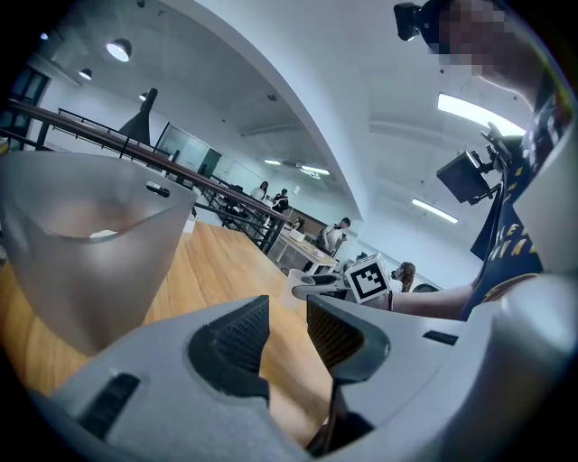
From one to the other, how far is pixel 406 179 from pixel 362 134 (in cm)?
180.7

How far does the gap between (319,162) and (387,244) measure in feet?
11.963

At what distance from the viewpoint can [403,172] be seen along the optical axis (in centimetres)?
266.2

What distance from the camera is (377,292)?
200 millimetres

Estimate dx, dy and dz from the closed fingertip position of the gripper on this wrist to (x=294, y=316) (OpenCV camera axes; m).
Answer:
(0.017, 0.262, 0.337)

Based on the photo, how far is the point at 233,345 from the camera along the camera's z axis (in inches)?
2.60

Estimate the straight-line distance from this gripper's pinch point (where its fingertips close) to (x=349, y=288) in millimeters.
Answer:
162

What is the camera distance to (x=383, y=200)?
401.4 cm

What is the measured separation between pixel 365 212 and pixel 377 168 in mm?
1449

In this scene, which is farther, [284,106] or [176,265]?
[284,106]

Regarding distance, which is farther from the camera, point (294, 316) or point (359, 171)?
point (359, 171)

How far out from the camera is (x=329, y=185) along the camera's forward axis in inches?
203.83

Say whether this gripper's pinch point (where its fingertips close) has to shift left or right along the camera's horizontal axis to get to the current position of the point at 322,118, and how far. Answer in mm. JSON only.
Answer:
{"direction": "right", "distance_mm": 425}

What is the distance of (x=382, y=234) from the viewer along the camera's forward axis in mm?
3856

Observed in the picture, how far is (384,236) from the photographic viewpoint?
3.814 m

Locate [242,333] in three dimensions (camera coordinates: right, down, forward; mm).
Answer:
(-30, 69, 76)

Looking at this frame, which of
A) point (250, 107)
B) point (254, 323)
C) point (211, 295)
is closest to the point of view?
point (254, 323)

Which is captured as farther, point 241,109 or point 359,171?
point 241,109

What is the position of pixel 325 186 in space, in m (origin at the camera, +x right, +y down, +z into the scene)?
(1.521, -1.774, 5.263)

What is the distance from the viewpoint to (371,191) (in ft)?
12.535

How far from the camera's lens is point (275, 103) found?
2756 millimetres

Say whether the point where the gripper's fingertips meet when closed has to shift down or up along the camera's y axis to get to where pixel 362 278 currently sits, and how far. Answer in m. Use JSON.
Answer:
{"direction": "down", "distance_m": 0.032}

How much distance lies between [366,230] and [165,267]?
15.987 ft

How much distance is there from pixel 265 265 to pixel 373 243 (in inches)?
170.86

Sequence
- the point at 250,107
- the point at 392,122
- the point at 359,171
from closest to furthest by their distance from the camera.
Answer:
1. the point at 392,122
2. the point at 359,171
3. the point at 250,107

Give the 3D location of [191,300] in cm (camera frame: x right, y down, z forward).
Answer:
(-24.9, 18.0, 28.4)

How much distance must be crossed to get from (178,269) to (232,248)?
1.156 ft
